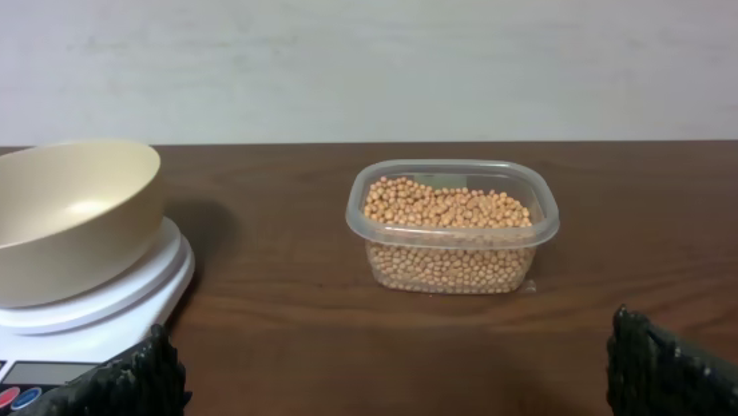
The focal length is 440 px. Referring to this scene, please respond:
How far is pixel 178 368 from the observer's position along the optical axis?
4.01 inches

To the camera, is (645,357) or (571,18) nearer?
(645,357)

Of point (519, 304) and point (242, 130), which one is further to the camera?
point (242, 130)

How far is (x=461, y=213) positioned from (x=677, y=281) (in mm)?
187

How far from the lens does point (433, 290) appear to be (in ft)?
1.124

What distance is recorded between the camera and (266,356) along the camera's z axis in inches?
12.00

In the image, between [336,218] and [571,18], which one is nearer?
[336,218]

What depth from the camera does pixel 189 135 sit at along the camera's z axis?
0.627 m

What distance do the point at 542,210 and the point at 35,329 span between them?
0.366m

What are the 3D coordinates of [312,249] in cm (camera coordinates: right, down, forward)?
(-5.3, 3.9, 41.0)

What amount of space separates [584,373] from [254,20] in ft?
1.677

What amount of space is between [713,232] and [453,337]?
29.2 cm

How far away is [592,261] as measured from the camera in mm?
374

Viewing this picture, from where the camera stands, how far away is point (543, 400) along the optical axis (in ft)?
0.863

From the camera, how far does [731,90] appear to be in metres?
0.536

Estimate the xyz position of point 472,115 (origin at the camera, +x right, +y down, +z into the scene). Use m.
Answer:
(0.139, -0.124, 0.578)

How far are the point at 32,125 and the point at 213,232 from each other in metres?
0.409

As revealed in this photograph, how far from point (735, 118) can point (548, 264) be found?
0.410 m

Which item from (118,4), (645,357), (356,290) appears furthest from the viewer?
(118,4)

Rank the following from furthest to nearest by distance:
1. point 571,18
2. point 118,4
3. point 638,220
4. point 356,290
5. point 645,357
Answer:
1. point 118,4
2. point 571,18
3. point 638,220
4. point 356,290
5. point 645,357

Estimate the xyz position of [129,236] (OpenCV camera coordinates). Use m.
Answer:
(-0.169, 0.020, 0.309)

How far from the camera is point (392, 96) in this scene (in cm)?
57.3

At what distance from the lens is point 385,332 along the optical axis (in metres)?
0.317
